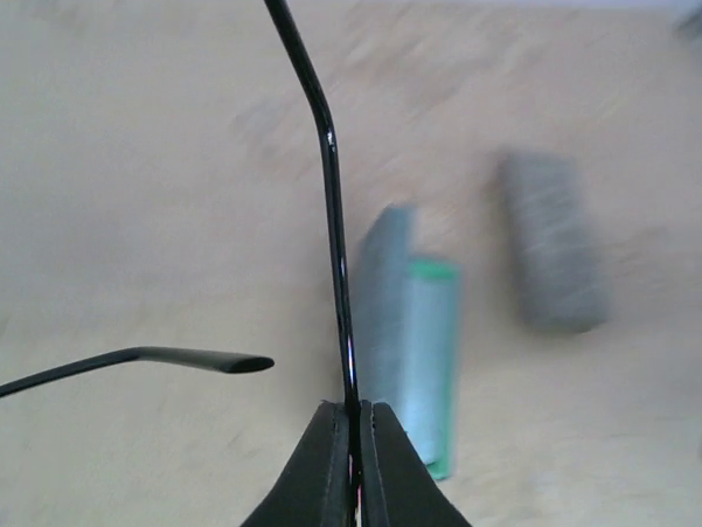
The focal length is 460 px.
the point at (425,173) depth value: 42.2 centimetres
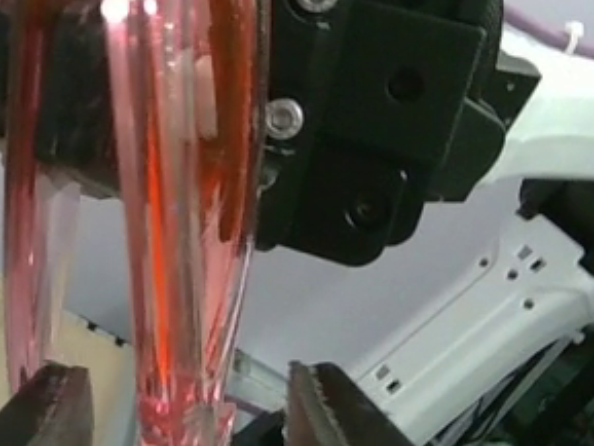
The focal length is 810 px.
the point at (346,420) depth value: 8.0 centimetres
